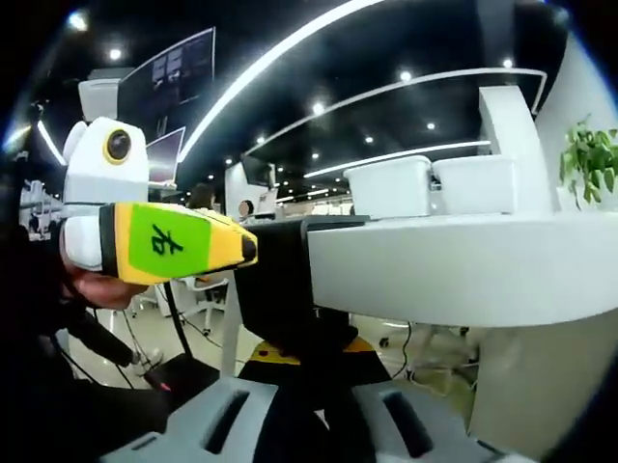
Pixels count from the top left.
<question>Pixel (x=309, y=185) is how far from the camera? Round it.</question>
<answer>That's 570 cm.</answer>
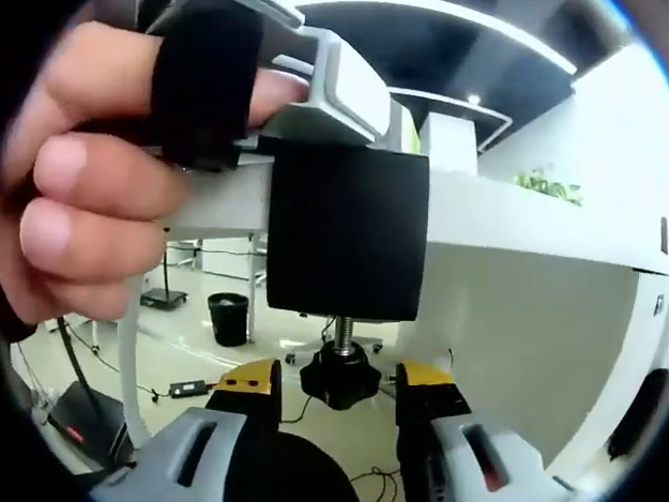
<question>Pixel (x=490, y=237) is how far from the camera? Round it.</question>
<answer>That's 6 cm.</answer>
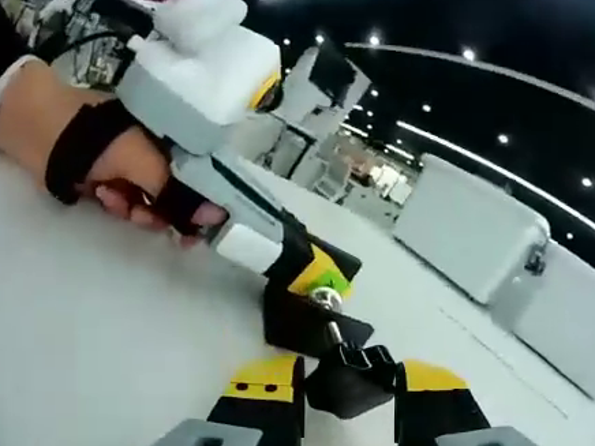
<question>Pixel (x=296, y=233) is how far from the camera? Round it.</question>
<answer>That's 16 cm.</answer>
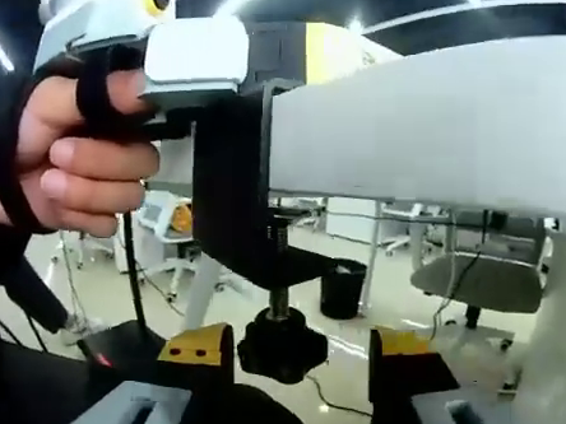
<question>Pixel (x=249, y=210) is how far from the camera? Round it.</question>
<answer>That's 7 cm.</answer>
